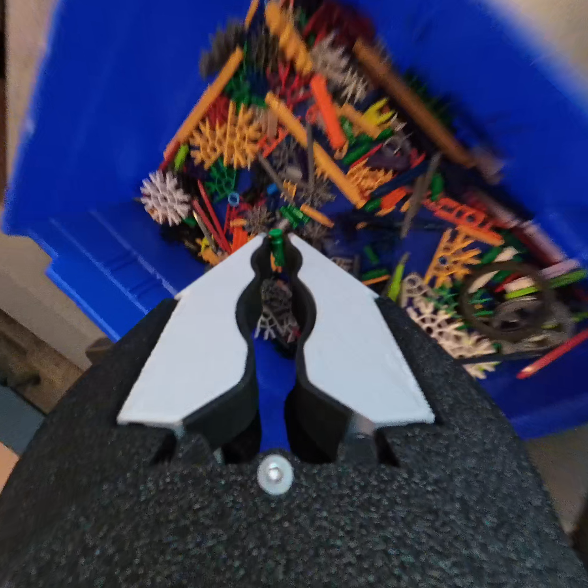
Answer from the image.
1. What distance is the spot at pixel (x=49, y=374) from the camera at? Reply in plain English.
Roughly 77.9 inches from the viewpoint.
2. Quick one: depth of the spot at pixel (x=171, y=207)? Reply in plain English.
Depth: 8.9 inches.
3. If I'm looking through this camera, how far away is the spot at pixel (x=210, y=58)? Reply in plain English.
The spot at pixel (x=210, y=58) sits about 6.6 inches away.
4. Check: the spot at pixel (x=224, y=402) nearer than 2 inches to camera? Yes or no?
No
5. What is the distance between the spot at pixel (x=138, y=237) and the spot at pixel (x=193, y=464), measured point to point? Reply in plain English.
It's about 8.2 inches.
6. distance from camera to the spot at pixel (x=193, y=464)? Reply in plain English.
The depth is 2.1 inches.
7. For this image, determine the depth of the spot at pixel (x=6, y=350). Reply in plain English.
Around 79.1 inches.
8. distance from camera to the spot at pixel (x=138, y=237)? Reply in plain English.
Around 8.9 inches.
